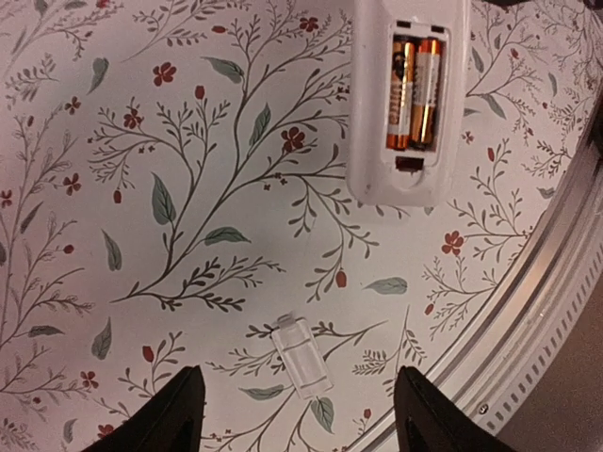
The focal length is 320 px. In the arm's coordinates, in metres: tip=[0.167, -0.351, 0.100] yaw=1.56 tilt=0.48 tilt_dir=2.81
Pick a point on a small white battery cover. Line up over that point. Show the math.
Small white battery cover: at (294, 341)
Spot straight below the gripper: (274, 311)
Offset right in the image ≈ 0.011 m
Offset up in the image ≈ -0.020 m
Image right, in the arm's axes = (cos(yaw), sin(yaw)) = (cos(1.56), sin(1.56)) = (0.011, 1.000)
Image up, in the arm's axes = (-sin(yaw), cos(yaw)) = (-1.000, 0.011)
Move = offset right × image right + offset up × image up = 0.011 × (0.011, 1.000) + (-0.020) × (-1.000, 0.011) = (0.020, 0.011) m
Target = tip + move = (0.167, -0.351) + (0.020, 0.011) = (0.187, -0.340) m
Distance to move = √(0.020² + 0.011²) = 0.023 m
Lined up before moving (within 0.02 m)? 0.023 ≥ 0.02, so no
